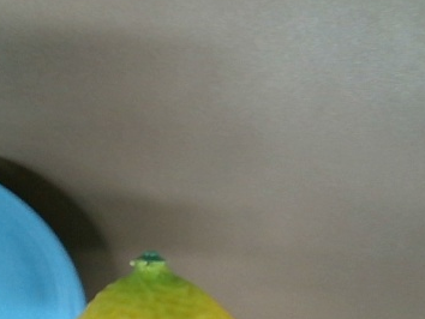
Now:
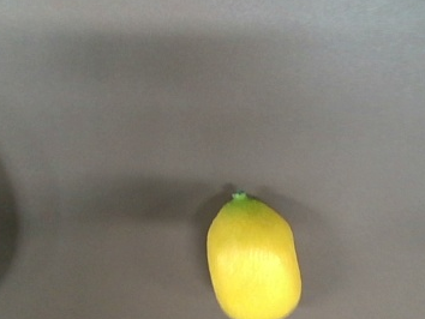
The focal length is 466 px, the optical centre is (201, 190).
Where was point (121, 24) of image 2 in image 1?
[304, 116]
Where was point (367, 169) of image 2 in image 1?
out of view
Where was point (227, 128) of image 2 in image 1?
[399, 239]
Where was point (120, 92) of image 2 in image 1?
[286, 191]
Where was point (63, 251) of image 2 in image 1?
out of view
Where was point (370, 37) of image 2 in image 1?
out of view
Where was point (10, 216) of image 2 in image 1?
out of view
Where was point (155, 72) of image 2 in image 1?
[332, 172]
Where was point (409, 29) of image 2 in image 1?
out of view
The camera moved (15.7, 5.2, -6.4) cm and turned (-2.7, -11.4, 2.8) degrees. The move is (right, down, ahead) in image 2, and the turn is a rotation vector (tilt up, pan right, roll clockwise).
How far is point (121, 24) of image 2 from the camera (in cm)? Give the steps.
In image 1: (304, 116)
Lens distortion: small
With the camera's turn undone = (304, 116) rotated by (2.7, 11.4, -2.8) degrees = (404, 80)
Disparity in x = 404 - 121 = 283 px
Pixels from centre = 404 - 201 = 203 px
Depth = (focal length · move right - pixels from centre · move ahead) / disparity = (466 · 15.7 - 203 · (-6.4)) / 283 = (7316.2 - (-1299.2)) / 283 = 8615.4 / 283 = 30.4 cm
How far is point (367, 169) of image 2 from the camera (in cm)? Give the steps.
In image 1: out of view, so can't triangulate
Depth ≈ 31.2 cm
